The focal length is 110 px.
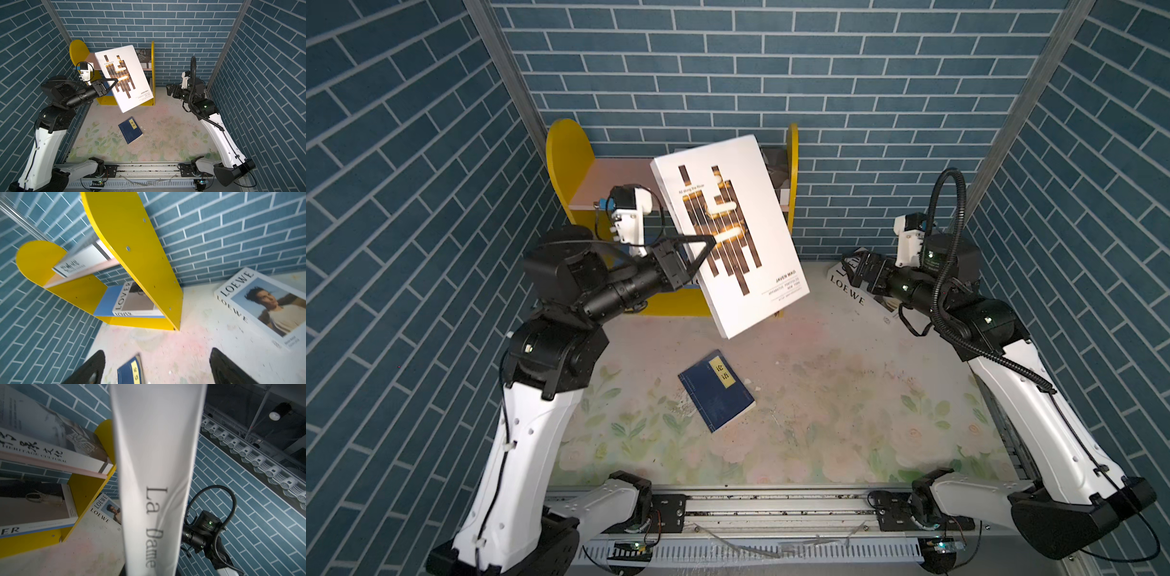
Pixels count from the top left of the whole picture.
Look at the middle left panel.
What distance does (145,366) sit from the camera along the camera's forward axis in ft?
1.618

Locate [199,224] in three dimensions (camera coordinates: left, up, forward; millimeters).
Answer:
(-160, 233, 396)

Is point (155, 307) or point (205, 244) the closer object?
point (155, 307)

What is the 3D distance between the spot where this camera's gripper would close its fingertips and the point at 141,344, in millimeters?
516

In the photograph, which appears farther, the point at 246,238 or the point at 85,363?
the point at 246,238

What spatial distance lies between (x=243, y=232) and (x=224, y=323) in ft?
1.073

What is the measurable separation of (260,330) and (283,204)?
360mm

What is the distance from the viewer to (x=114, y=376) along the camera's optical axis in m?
0.537

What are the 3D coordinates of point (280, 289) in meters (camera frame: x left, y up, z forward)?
(-0.443, 0.011, 0.382)

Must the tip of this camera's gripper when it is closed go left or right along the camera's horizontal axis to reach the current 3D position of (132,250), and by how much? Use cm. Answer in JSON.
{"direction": "left", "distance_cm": 5.6}

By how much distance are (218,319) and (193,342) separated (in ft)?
0.465

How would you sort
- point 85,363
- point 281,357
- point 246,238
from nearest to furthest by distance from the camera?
point 85,363
point 281,357
point 246,238

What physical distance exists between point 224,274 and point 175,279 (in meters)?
0.256

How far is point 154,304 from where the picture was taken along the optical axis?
41.7cm

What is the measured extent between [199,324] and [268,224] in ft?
1.329

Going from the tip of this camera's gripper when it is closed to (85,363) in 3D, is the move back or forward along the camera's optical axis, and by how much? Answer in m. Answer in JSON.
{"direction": "back", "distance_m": 0.018}

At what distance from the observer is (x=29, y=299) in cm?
54.5

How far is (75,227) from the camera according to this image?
0.519m

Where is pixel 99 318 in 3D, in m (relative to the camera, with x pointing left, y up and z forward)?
(0.363, -0.159, 0.699)

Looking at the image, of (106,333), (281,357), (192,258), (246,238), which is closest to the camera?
(281,357)

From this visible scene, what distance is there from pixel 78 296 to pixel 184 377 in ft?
2.102

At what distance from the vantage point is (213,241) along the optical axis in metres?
0.432

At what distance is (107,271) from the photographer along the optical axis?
74.5 cm

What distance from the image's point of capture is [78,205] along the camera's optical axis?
0.437m

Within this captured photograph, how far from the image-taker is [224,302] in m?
0.469

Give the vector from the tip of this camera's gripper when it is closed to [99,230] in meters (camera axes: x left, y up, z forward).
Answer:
(0.101, 0.155, 0.100)

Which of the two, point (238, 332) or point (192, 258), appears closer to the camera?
point (238, 332)
